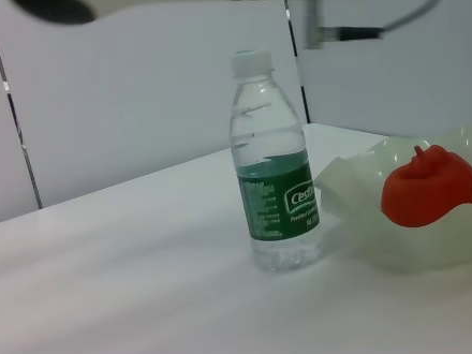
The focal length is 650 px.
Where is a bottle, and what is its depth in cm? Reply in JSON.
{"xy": [266, 133], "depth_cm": 50.0}
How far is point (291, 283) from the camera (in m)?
0.502
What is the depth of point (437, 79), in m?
0.757
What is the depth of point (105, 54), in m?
0.882
